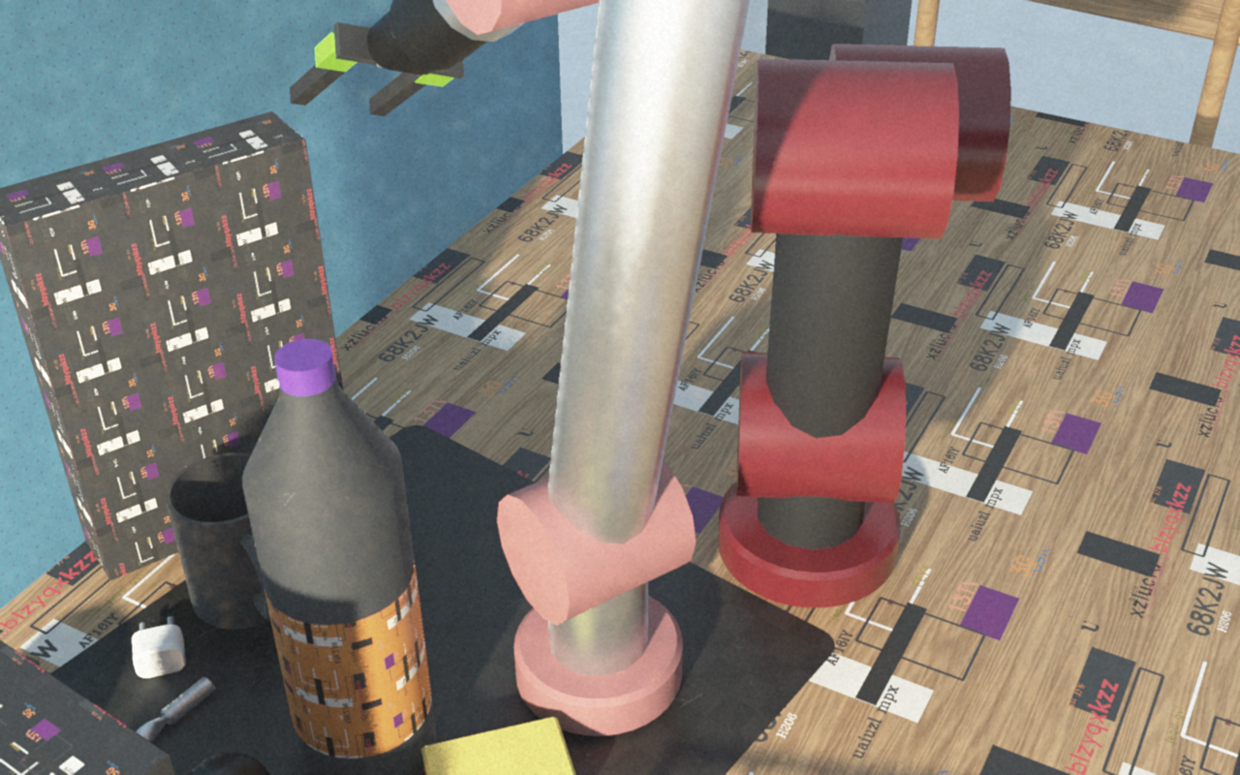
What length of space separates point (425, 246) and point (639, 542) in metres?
1.016

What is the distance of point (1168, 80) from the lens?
3.312 m

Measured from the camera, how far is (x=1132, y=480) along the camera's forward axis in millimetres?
1167

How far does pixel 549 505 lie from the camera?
885 mm

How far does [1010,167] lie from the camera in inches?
62.53

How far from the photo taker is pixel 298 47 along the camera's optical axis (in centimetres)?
151.8

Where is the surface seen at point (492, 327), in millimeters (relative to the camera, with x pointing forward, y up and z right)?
(1348, 55, -117)

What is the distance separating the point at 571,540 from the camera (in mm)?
875

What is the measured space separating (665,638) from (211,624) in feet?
1.072

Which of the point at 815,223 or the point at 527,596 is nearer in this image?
the point at 815,223

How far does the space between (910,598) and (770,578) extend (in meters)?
0.106

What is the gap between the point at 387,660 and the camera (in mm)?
863

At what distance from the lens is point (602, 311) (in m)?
0.752

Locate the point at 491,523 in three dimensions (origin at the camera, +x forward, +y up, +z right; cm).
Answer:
(113.2, -10.5, -9.9)

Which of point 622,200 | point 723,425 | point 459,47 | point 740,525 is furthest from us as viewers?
point 723,425

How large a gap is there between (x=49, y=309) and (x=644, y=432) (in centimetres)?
41.1

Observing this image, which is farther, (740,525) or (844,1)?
(844,1)
